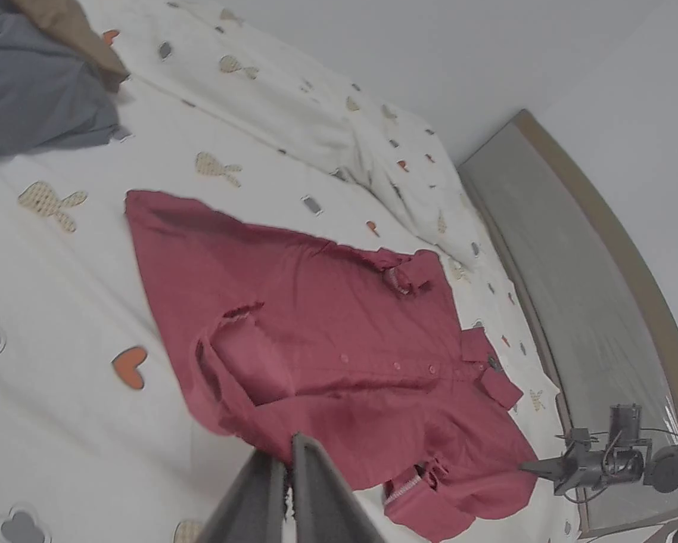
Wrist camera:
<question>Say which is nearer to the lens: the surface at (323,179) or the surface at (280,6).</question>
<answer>The surface at (323,179).</answer>
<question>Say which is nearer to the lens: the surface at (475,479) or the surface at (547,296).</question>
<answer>The surface at (475,479).</answer>
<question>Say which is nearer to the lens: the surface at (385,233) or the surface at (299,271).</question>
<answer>The surface at (299,271).</answer>
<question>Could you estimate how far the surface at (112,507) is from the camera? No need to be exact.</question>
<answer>7 inches.</answer>
